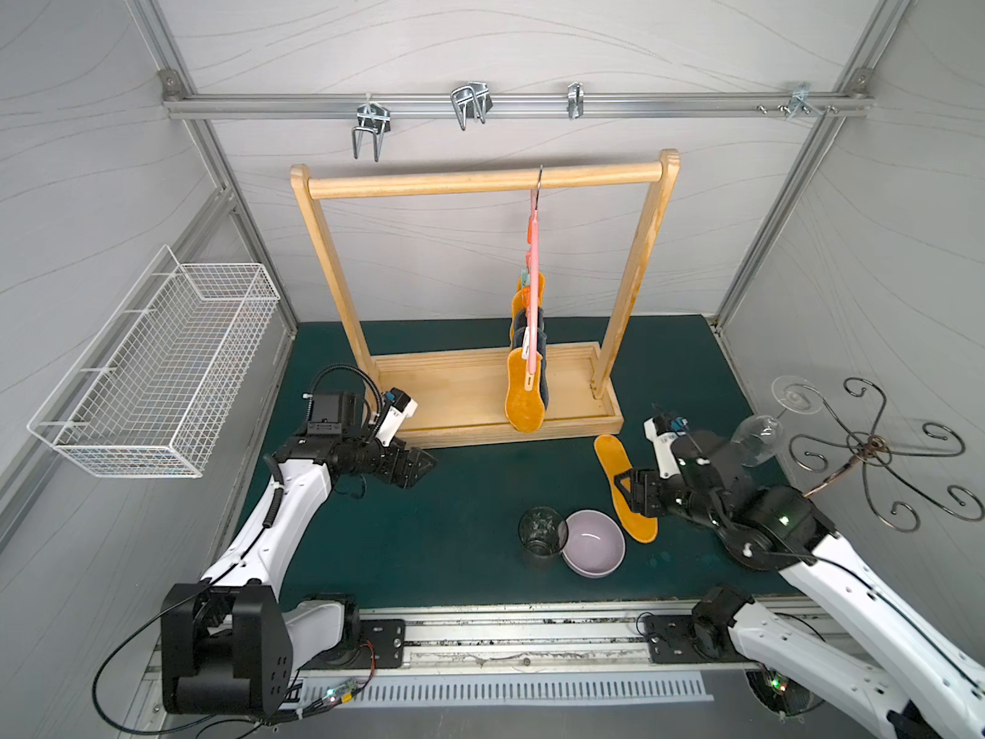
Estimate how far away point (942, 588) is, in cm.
49.0
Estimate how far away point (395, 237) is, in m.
1.073
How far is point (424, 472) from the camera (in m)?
0.766
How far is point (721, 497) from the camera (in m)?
0.531
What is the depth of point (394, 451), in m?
0.724
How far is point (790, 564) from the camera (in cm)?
47.6
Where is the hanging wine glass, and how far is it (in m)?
(796, 394), 0.680 m
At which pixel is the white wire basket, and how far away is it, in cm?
(196, 332), 77.6 cm
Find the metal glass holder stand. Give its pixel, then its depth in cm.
(871, 449), 63.0 cm
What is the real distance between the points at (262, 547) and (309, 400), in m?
0.255
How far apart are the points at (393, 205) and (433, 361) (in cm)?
37.0
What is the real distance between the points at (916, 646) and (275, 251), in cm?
125.1
